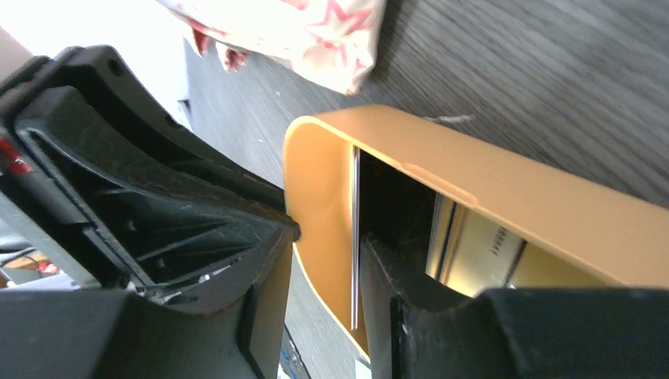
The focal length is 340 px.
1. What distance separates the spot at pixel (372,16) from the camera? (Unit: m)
~0.120 meters
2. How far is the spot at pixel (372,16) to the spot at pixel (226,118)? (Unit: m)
~0.316 meters
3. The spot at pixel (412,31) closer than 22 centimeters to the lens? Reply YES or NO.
YES
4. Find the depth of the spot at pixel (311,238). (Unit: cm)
~18.6 centimeters
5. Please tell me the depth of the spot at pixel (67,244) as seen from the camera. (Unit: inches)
~5.4 inches
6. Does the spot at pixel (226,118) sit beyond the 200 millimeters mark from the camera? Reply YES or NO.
YES
